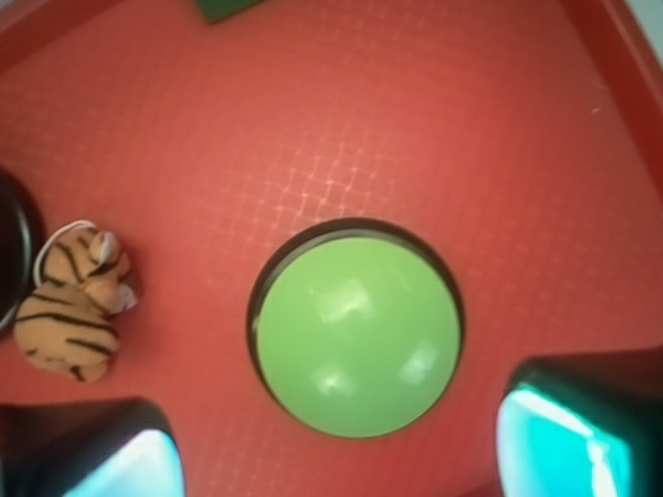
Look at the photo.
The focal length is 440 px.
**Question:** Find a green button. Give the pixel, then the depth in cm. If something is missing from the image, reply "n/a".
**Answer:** column 357, row 335, 14.6 centimeters

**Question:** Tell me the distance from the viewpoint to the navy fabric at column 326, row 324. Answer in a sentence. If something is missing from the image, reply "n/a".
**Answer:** n/a

